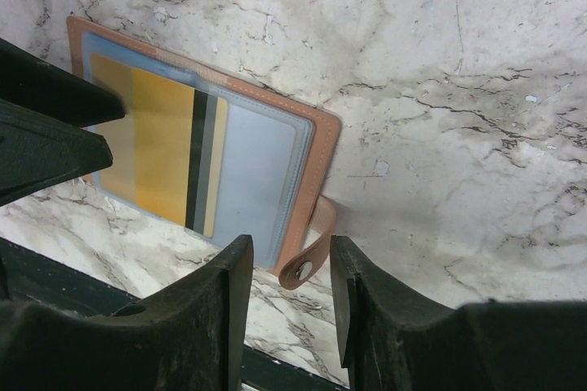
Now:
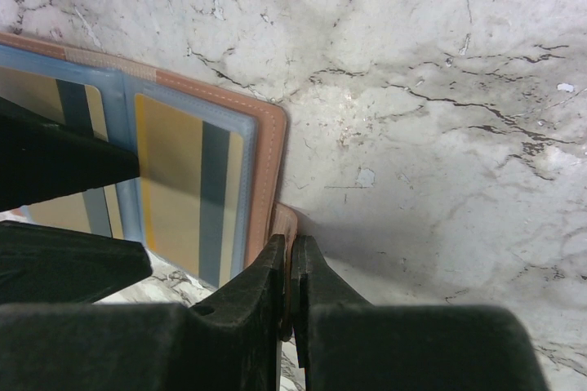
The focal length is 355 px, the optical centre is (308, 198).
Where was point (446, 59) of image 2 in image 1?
[445, 77]
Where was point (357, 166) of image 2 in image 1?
[375, 159]
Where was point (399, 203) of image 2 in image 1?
[408, 188]
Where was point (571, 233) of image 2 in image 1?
[539, 209]
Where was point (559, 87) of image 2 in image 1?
[527, 98]
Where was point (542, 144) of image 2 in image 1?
[516, 140]
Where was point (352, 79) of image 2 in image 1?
[373, 91]
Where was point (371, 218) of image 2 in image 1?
[385, 201]
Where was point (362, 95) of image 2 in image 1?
[380, 103]
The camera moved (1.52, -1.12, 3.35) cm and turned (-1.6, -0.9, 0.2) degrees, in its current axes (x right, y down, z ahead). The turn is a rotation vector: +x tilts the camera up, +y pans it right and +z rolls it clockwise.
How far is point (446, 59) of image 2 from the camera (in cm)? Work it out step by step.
In image 1: (445, 77)
Lens distortion: small
Without the rotation = (445, 77) rotated by (1.6, 0.9, -0.2) degrees = (452, 65)
Disparity in x = 452 - 446 = 6 px, too small to triangulate
Estimated depth ≈ 10.2 cm
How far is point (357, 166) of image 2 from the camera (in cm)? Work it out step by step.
In image 1: (375, 159)
Lens distortion: small
Without the rotation = (375, 159) rotated by (1.6, 0.9, -0.2) degrees = (381, 149)
Disparity in x = 381 - 357 = 24 px
Pixels from centre = 381 - 308 = 73 px
Depth = (focal length × move right - pixels from centre × move ahead) / disparity = (355 × 1.52 - 73 × 3.35) / 24 = (539.6 - 244.55) / 24 = 295.05 / 24 = 12.3 cm
